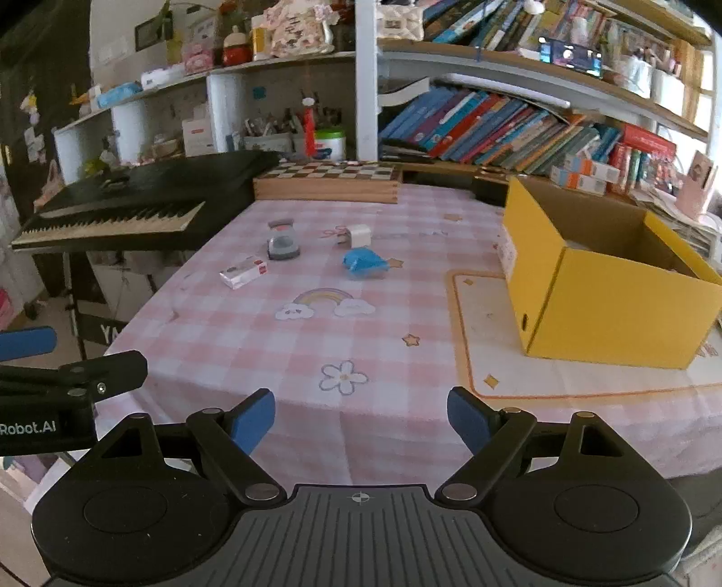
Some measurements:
Input: Along the viewing direction, how far away is the spot at x=206, y=324? Answer in a sentence.
Output: It's roughly 33.4 cm from the lens.
Input: how far away is the spot at x=374, y=237 from the spot at x=122, y=379
Tell me briefly.
Output: About 41.0 cm.
Input: the depth at the spot at x=398, y=66? Tell me briefly.
Output: Approximately 75.5 cm.
